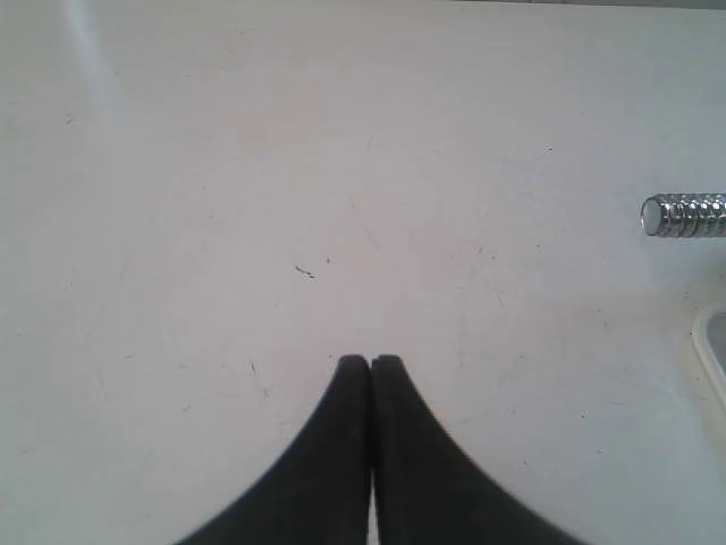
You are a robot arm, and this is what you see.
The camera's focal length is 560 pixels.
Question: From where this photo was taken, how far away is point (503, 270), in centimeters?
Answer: About 32.4 cm.

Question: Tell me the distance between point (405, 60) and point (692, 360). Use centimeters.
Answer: About 35.8 cm.

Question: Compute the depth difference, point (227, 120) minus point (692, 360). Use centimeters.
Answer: About 15.1 cm.

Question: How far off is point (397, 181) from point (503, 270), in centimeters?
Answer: About 10.3 cm.

